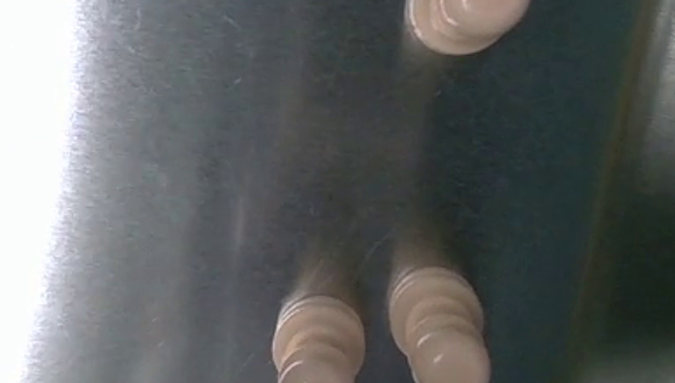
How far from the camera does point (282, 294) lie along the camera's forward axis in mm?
134

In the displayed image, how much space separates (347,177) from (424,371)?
36 millimetres

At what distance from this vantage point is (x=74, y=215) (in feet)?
0.43

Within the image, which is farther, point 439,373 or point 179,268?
point 179,268

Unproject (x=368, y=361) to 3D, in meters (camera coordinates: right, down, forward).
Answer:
(0.005, 0.031, 0.136)

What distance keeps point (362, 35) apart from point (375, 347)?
0.179 ft

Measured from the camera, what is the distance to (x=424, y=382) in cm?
11.2

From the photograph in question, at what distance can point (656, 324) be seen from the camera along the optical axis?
0.14m

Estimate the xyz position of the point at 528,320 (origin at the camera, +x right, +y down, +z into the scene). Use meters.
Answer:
(0.033, 0.023, 0.135)

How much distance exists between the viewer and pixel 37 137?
0.13 m

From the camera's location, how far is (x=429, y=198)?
0.430ft

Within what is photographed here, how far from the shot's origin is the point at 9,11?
0.12m

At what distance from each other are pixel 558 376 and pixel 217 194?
0.226 feet

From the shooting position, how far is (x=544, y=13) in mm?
126

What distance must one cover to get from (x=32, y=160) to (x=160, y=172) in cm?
2.3

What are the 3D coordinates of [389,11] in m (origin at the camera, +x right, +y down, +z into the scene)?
(0.008, -0.030, 0.126)

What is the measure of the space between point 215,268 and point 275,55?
3.9 cm

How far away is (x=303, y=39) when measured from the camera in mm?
126

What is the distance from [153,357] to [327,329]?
0.04 meters

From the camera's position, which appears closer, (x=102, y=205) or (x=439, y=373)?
(x=439, y=373)
